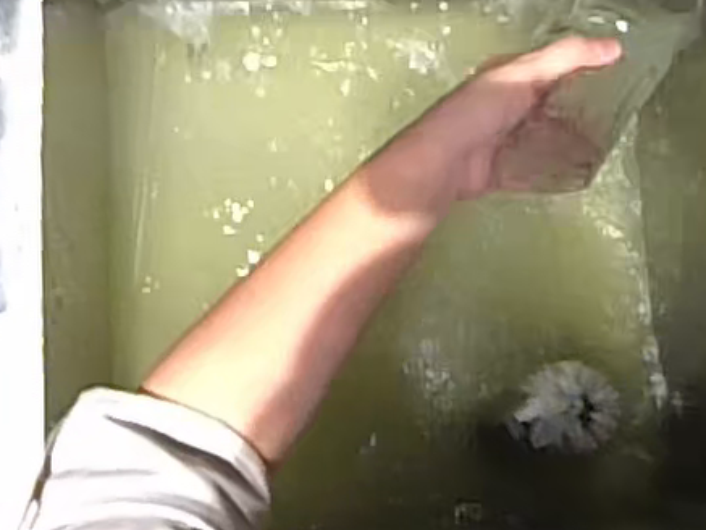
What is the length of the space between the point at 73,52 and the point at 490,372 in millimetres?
433

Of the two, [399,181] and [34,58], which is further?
[34,58]

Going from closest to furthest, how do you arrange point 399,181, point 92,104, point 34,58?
point 399,181, point 34,58, point 92,104

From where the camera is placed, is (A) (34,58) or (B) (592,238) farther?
(B) (592,238)

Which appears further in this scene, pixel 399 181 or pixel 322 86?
pixel 322 86

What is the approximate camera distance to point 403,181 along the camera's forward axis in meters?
0.494

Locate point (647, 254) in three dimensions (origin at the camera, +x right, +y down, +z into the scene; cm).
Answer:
(25.2, -0.9, 86.2)

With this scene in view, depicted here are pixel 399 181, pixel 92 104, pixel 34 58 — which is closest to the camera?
pixel 399 181

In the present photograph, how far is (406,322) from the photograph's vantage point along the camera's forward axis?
0.839 metres

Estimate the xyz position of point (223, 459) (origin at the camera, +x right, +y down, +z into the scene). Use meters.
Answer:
(-0.053, 0.080, 0.412)

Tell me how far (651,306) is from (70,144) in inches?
19.73

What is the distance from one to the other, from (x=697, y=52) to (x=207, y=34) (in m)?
0.397

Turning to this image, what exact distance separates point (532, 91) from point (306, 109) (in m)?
0.374

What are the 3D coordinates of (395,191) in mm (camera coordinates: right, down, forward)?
(20, -36, 492)

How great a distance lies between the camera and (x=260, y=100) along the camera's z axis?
0.861 meters

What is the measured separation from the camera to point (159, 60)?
2.788 ft

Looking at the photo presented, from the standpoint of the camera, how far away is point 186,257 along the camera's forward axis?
2.757ft

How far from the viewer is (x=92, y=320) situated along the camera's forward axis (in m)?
0.810

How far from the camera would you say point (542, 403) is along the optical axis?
2.481 ft

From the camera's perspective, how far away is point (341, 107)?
0.863 meters

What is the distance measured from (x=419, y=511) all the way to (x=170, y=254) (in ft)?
0.968

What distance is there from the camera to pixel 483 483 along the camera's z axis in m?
0.823

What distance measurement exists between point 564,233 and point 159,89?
0.363 meters
